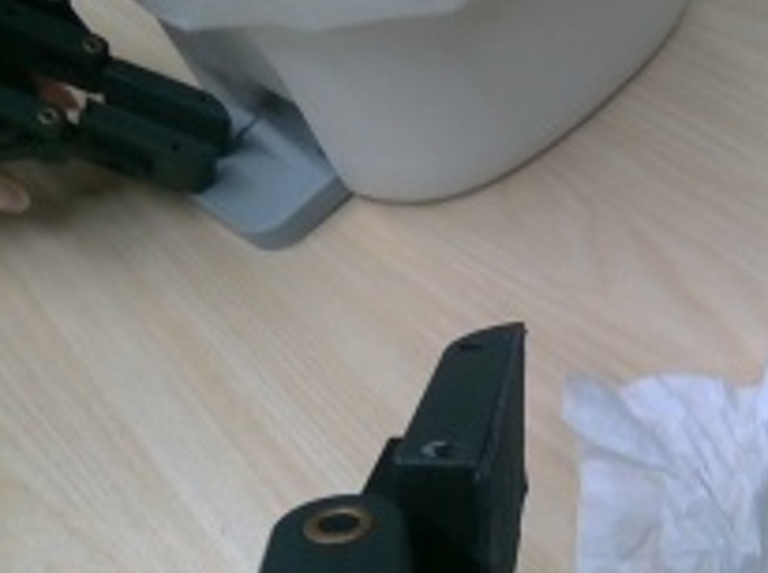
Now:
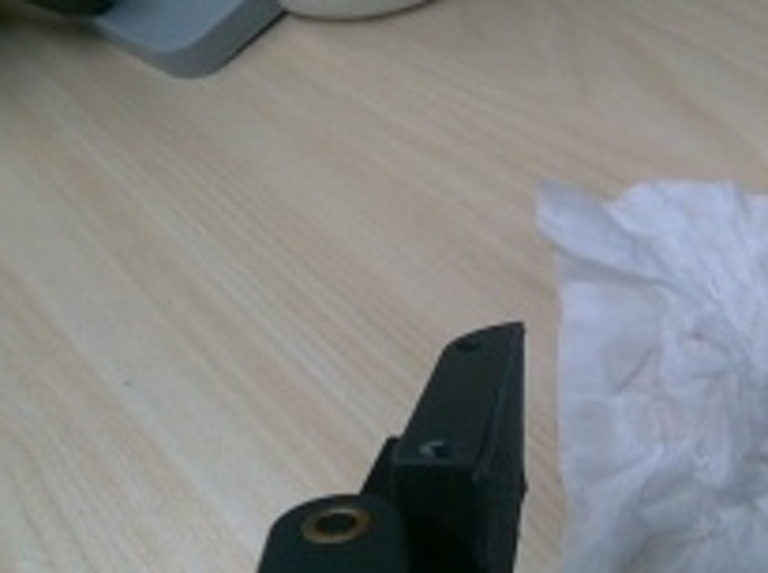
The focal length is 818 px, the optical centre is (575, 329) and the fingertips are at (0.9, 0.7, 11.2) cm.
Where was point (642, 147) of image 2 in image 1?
[651, 337]
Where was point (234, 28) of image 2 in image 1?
[311, 211]
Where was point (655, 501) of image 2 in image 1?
out of view
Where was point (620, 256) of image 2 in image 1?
[629, 446]
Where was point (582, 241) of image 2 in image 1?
[600, 434]
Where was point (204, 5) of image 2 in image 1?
[287, 191]
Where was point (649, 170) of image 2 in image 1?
[656, 359]
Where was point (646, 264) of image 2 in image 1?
[650, 451]
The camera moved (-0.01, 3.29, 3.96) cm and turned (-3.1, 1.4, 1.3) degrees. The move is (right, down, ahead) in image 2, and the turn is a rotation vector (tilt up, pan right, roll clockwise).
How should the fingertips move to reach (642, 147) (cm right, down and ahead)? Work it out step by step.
Match in image 1: (651, 337)
Lens distortion: small
Corrected for the turn = (651, 337) rotated by (3.1, -1.4, -1.3) degrees = (631, 291)
Shift in y = 291 - 147 = 144 px
Pixels from centre = 291 - 329 = -38 px
Depth = (focal length * move down - pixels from centre * move ahead) / shift = (818 * 3.29 - (-38) * 3.96) / 144 = (2691.22 - (-150.48)) / 144 = 2841.7 / 144 = 19.7 cm
Right of the camera = (x - centre x) * depth / focal length = (642 - 575) * 19.7 / 818 = 1.6 cm
Down from the camera = (y - centre y) * depth / focal length = (147 - 329) * 19.7 / 818 = -4.4 cm
Offset = (right, down, depth) - fingertips = (1.6, -4.4, 19.7) - (0.9, 0.7, 11.2) = (0.7, -5.1, 8.5) cm
Would closing now pinch that exact spot? no
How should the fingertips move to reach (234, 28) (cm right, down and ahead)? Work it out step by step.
Match in image 1: (311, 211)
Lens distortion: small
Corrected for the turn = (311, 211) rotated by (3.1, -1.4, -1.3) degrees = (283, 171)
Shift in y = 171 - 28 = 143 px
Pixels from centre = 171 - 329 = -158 px
Depth = (focal length * move down - pixels from centre * move ahead) / shift = (818 * 3.29 - (-158) * 3.96) / 143 = (2691.22 - (-625.68)) / 143 = 3316.9 / 143 = 23.2 cm
Right of the camera = (x - centre x) * depth / focal length = (234 - 575) * 23.2 / 818 = -9.7 cm
Down from the camera = (y - centre y) * depth / focal length = (28 - 329) * 23.2 / 818 = -8.5 cm
Offset = (right, down, depth) - fingertips = (-9.7, -8.5, 23.2) - (0.9, 0.7, 11.2) = (-10.6, -9.2, 12.0) cm
Would closing now pinch that exact spot? no
